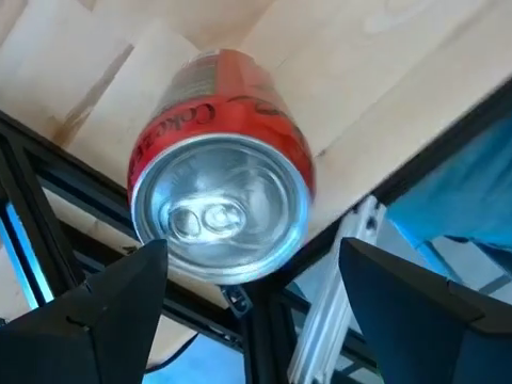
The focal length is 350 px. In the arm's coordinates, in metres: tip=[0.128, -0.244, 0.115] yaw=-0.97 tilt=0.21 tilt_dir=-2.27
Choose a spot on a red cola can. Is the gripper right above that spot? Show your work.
Red cola can: at (221, 174)
Where the gripper would land: (256, 253)
Offset right in the image ≈ -0.010 m
Offset up in the image ≈ 0.025 m
Image right, in the arm's axes = (cos(yaw), sin(yaw)) = (cos(-0.97), sin(-0.97)) = (0.565, -0.825)
Image up, in the arm's axes = (-sin(yaw), cos(yaw)) = (0.825, 0.565)
Move = offset right × image right + offset up × image up = -0.010 × (0.565, -0.825) + 0.025 × (0.825, 0.565) = (0.015, 0.022) m
Goal = tip + move = (0.128, -0.244) + (0.015, 0.022) = (0.143, -0.222) m
Distance to move = √(0.015² + 0.022²) = 0.027 m
Lined up (within 0.02 m)? 0.027 ≥ 0.02, so no
